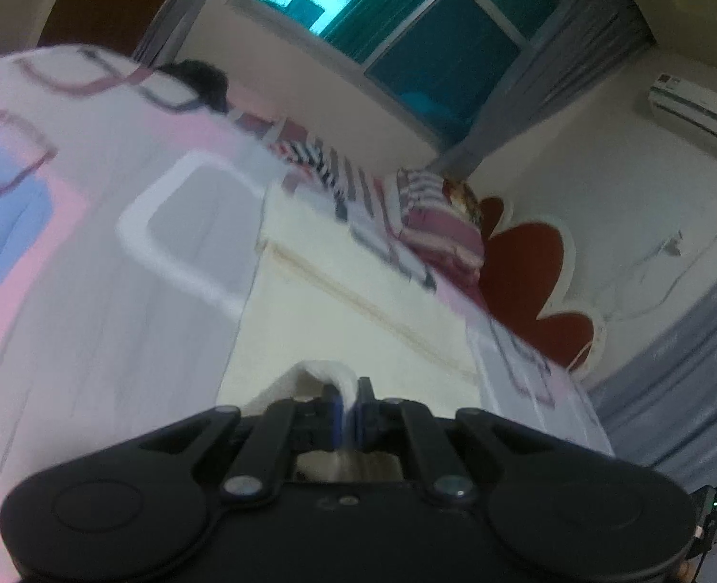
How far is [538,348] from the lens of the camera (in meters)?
1.456

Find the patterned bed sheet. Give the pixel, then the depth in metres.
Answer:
[119,285], 0.209 metres

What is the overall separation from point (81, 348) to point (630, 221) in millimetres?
1976

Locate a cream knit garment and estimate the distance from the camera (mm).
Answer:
(339, 319), 381 mm

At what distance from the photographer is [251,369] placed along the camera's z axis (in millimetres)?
254

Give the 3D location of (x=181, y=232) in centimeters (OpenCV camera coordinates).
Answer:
(-16.0, -5.4, 29.1)

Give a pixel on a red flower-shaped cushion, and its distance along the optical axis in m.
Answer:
(535, 280), 1.640 m

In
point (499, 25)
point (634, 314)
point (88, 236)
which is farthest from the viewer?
point (499, 25)

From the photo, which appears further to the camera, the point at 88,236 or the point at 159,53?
the point at 159,53

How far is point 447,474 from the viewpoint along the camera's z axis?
0.206 feet

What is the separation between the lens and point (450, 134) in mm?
2075

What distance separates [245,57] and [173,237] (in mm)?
1845

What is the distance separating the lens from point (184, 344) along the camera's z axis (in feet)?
0.733

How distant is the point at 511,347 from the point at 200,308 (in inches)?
29.45

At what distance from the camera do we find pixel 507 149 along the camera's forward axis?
207.4 cm

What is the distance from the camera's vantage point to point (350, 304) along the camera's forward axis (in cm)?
42.0

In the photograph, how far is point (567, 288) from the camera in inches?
58.28

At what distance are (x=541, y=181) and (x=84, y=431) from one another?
238.1 cm

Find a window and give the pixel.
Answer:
(406, 37)

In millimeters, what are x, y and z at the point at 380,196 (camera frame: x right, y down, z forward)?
(122, -527, 1919)

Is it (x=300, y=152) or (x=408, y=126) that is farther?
(x=408, y=126)

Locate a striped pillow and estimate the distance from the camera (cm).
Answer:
(435, 213), 164.7 cm
